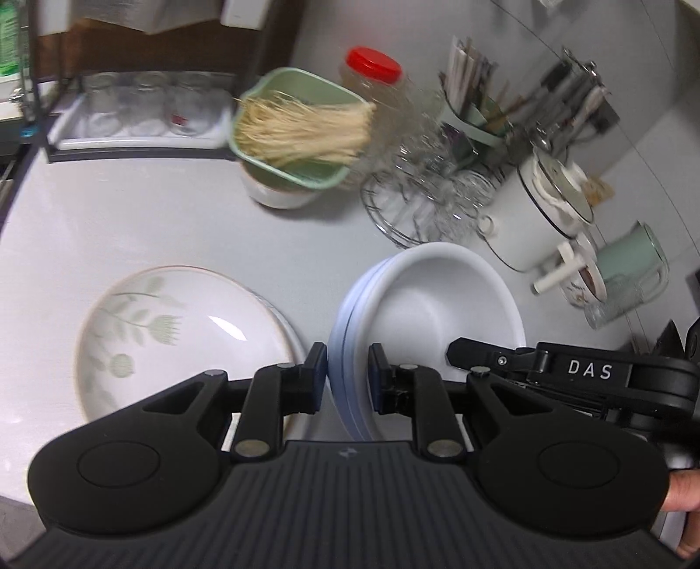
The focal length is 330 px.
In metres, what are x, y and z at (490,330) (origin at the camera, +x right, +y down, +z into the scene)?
(0.084, 0.033, 0.183)

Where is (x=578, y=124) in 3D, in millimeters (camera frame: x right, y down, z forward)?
(465, -307, 497)

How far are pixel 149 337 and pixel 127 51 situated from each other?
363 mm

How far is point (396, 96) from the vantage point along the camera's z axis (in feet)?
1.43

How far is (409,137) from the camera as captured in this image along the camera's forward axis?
17.14 inches

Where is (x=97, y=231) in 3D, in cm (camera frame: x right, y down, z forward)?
(-27.7, -4.9, 28.1)

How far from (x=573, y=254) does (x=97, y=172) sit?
72.7cm

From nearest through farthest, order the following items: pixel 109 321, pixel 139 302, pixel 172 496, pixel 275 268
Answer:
1. pixel 172 496
2. pixel 109 321
3. pixel 139 302
4. pixel 275 268

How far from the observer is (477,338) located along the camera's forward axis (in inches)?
7.47

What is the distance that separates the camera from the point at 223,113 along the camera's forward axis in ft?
1.36

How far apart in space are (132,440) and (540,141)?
711 mm

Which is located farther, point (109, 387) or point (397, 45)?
point (397, 45)

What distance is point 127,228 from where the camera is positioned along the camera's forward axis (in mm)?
300

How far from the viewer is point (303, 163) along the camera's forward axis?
330mm

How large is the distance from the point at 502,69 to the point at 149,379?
28.83 inches

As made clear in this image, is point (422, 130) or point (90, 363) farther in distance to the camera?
point (422, 130)

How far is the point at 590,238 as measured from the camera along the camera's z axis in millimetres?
907

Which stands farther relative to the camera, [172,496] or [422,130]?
[422,130]

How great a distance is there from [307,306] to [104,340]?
212 mm

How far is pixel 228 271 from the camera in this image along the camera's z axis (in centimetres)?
33.2

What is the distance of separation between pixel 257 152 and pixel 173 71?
0.648ft

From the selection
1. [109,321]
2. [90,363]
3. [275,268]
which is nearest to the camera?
[90,363]

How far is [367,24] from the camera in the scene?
0.40 m
